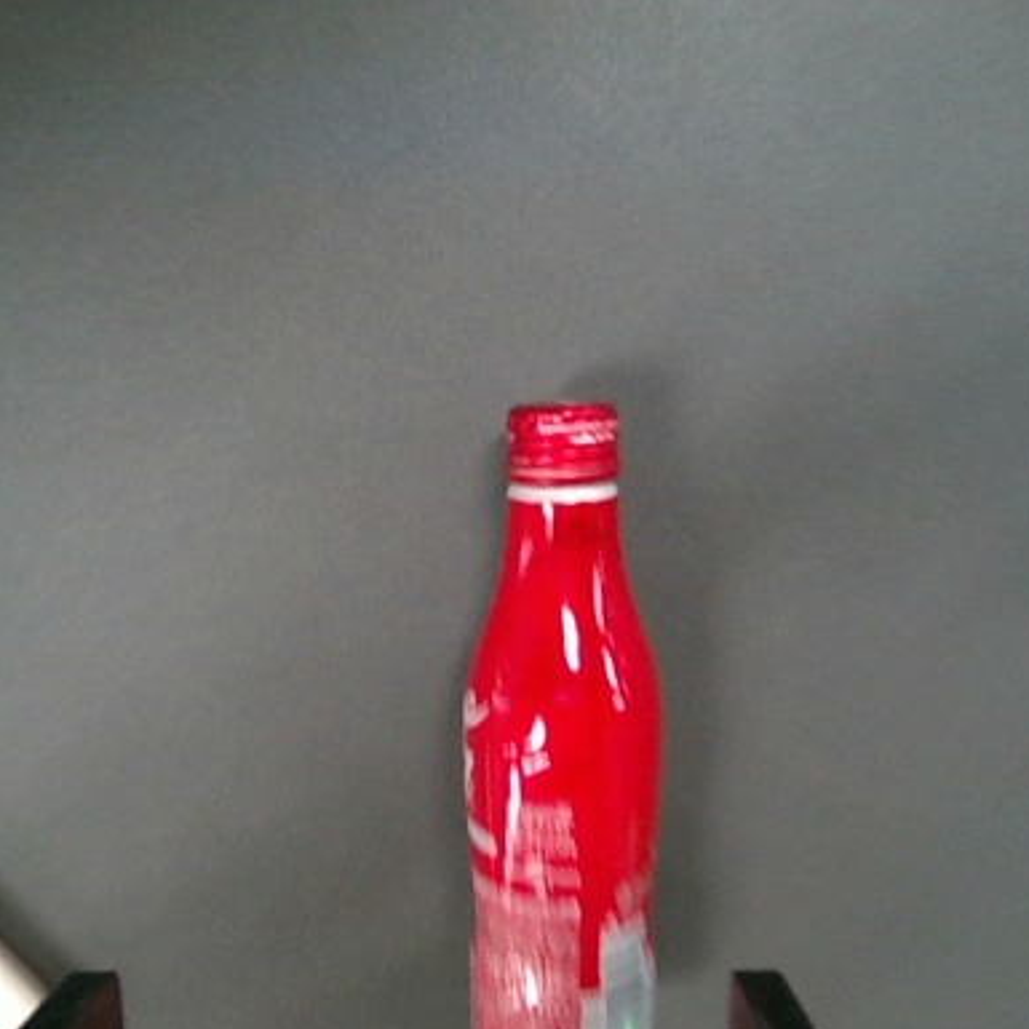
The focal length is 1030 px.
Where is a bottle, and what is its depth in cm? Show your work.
Location: (559, 709)
Opposite edges: (466, 757), (658, 757)
Size in the image = 658 - 466 = 192 px
Real size ≈ 4.8 cm
Depth = focal length * real size / size in the image = 1030 * 4.8 / 192 = 25.8 cm
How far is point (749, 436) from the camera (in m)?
0.273
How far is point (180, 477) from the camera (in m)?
0.278
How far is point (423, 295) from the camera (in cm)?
26.5
